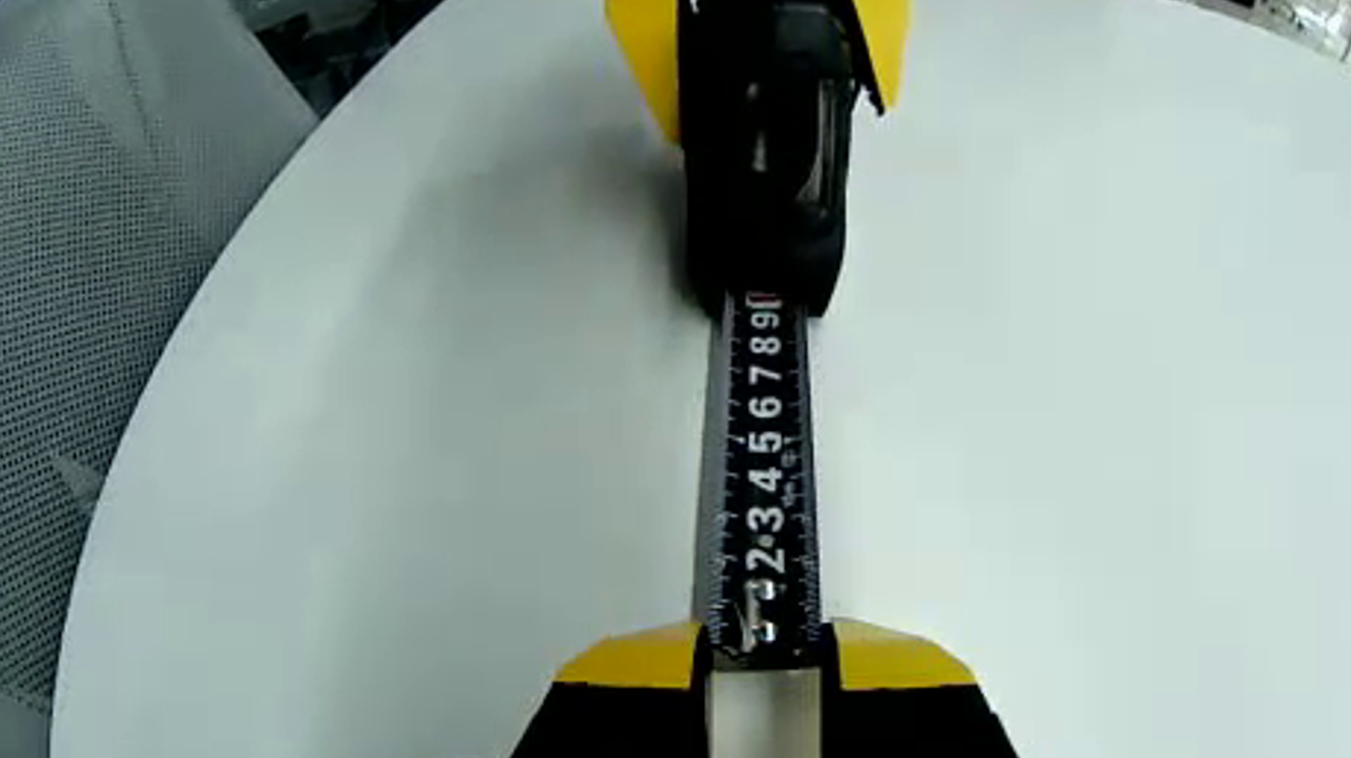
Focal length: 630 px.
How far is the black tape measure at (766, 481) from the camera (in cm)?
14.3
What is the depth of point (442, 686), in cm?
11.7
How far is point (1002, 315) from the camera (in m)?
0.190
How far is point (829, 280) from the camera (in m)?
0.173
